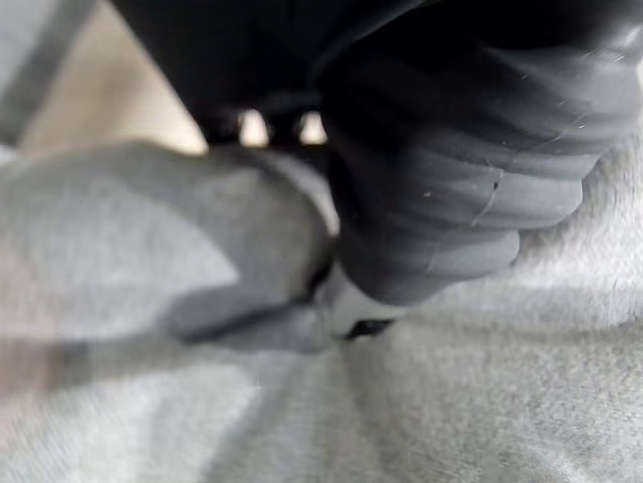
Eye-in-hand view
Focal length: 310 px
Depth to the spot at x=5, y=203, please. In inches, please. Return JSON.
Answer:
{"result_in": 3.7}
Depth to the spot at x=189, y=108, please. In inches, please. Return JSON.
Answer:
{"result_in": 3.7}
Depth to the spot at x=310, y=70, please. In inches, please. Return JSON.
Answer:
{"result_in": 2.8}
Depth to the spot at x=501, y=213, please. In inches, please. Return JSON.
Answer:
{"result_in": 2.4}
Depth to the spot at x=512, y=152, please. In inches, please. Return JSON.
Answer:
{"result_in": 2.2}
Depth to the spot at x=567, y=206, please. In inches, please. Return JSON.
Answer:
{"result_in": 2.5}
